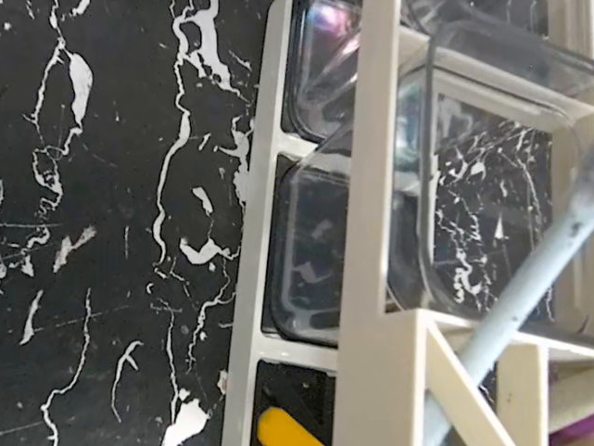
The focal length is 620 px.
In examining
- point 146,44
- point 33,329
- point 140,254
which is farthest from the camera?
point 146,44

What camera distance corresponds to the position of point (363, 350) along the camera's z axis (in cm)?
15.9

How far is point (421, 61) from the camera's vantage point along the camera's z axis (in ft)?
0.598

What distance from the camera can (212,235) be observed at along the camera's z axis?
245mm

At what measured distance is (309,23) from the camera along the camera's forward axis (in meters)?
0.273

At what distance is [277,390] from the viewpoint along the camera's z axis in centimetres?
23.0

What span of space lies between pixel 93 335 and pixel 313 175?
4.14 inches

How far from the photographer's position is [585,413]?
174 mm

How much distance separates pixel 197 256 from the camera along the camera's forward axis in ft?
0.790

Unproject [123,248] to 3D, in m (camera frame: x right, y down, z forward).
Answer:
(-0.066, 0.009, 0.228)

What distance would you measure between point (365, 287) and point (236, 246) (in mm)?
96

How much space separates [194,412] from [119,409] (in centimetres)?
2.8

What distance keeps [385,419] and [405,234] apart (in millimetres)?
45

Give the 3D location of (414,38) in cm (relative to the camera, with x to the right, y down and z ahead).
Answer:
(3.1, -4.8, 18.2)

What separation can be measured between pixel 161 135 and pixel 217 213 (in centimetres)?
3.7

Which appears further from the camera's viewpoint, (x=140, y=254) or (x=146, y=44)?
(x=146, y=44)

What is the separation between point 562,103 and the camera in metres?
0.207

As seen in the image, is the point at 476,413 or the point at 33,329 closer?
the point at 476,413

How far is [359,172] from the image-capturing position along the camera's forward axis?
0.581 feet

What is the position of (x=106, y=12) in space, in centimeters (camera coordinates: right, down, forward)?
(-7.8, -7.9, 24.7)

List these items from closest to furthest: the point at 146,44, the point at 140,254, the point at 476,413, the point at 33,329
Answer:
the point at 476,413
the point at 33,329
the point at 140,254
the point at 146,44

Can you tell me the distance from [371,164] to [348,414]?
0.203 feet
